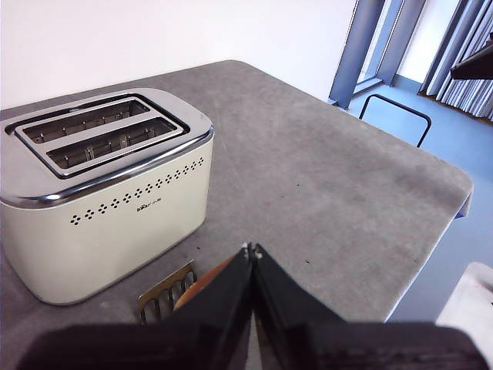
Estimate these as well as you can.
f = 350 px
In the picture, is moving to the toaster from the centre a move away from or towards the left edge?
Towards
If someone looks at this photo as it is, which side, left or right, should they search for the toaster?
Left
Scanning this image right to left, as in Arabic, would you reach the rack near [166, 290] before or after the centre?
After
